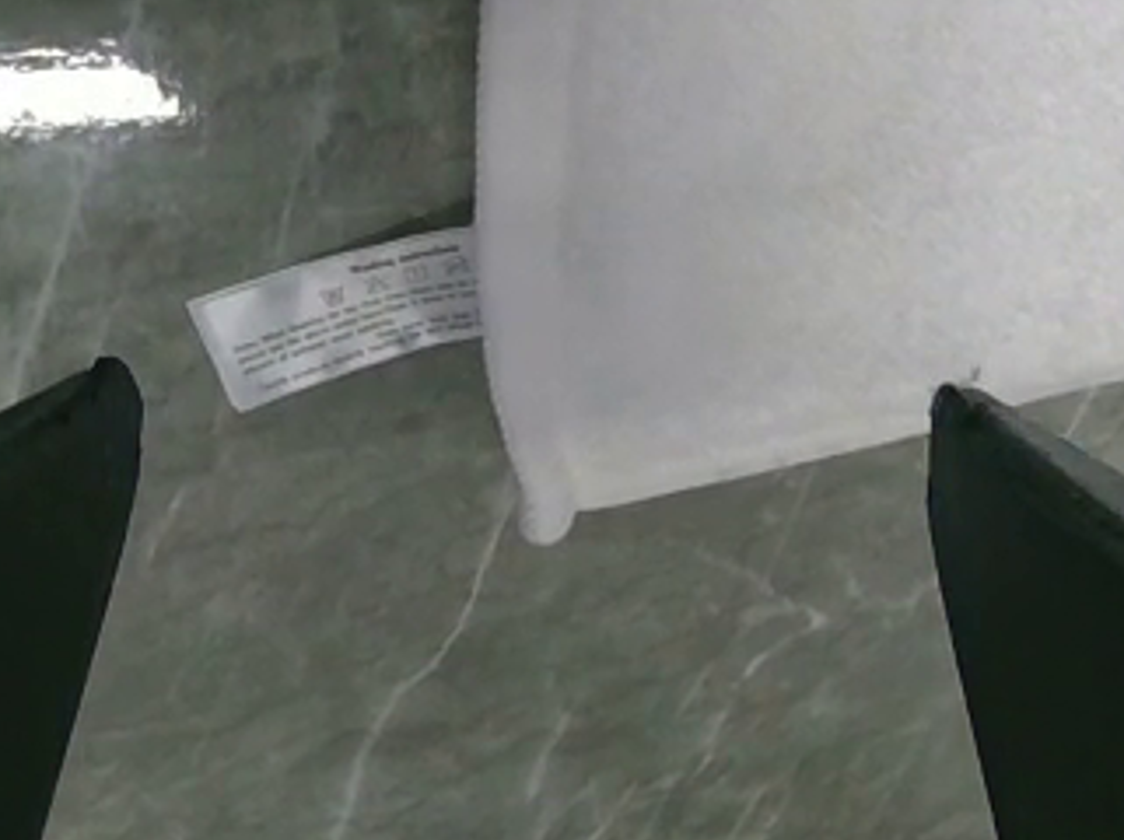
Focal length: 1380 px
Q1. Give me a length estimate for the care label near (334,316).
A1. 2.1 in

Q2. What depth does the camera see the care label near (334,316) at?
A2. 10.5 in

